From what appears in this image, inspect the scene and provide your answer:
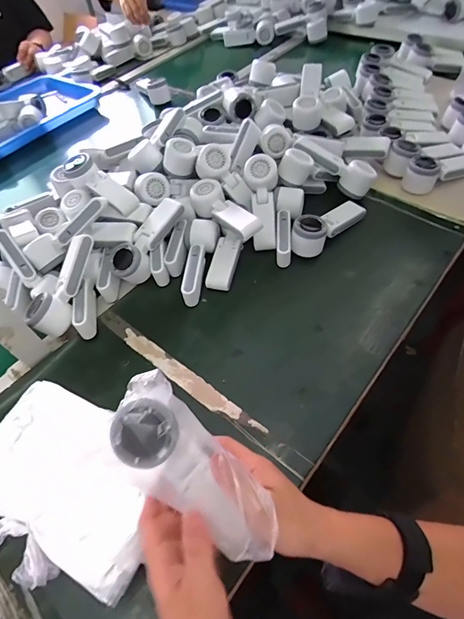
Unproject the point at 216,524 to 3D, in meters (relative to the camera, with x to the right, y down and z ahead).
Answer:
(-0.013, 0.181, 0.316)

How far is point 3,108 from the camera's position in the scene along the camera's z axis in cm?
97.2

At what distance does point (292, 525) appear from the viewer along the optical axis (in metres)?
0.312

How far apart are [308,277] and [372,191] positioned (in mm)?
275

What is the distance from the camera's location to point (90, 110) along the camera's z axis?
1.094m

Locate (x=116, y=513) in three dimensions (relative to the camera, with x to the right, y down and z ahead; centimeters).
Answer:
(-12.5, 22.0, 40.6)

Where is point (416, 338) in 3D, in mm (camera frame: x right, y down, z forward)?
(647, 103, 1311)

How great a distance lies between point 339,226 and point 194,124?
1.254 ft

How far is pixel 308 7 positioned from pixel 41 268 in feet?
3.959

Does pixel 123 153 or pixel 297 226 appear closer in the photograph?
pixel 297 226

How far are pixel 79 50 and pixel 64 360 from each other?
120.5 cm

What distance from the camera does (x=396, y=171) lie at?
767mm

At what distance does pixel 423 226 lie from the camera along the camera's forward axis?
2.292 ft

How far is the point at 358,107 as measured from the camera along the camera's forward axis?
866mm

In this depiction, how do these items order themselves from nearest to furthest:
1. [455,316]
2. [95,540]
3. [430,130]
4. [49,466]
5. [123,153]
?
[95,540]
[49,466]
[123,153]
[430,130]
[455,316]

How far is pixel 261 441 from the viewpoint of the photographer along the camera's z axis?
486 mm

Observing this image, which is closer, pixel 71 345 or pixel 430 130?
pixel 71 345

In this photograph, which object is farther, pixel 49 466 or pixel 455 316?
pixel 455 316

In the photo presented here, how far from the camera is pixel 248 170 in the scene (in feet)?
2.198

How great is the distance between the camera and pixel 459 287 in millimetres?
1057

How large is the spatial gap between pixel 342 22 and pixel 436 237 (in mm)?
901

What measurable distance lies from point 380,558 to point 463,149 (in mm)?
785

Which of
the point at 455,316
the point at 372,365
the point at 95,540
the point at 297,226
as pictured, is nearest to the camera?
the point at 95,540
